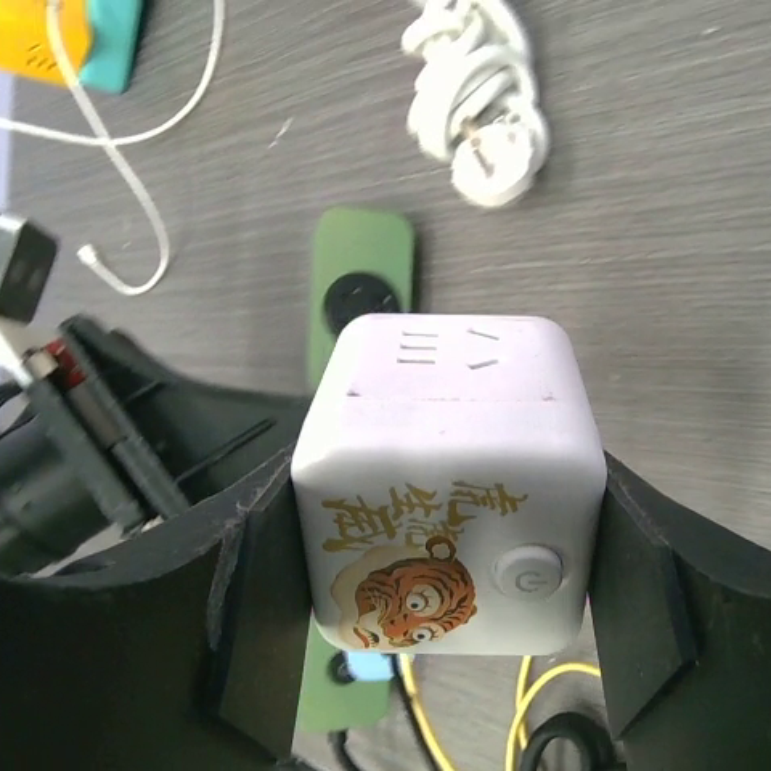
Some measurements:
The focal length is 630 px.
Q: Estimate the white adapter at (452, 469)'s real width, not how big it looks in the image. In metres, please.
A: Best guess: 0.054 metres.
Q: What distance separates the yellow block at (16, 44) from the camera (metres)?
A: Close to 0.438 metres.
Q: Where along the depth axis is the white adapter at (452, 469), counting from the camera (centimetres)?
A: Roughly 10.7 centimetres.
